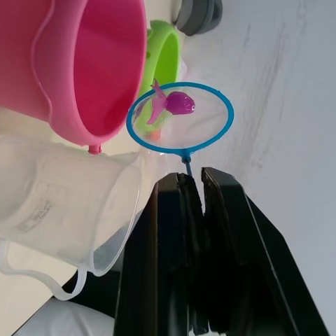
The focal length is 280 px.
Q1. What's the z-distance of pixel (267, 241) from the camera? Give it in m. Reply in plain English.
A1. The distance from the camera to pixel (267, 241) is 0.062 m.

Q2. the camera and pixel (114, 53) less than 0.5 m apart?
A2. yes

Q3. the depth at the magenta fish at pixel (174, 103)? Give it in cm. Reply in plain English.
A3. The depth of the magenta fish at pixel (174, 103) is 19.3 cm.

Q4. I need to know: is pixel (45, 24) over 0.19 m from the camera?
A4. no

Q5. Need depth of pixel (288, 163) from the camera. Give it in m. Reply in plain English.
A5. Measured from the camera, pixel (288, 163) is 0.678 m away.

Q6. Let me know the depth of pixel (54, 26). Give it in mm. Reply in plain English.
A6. The distance from the camera to pixel (54, 26) is 125 mm.

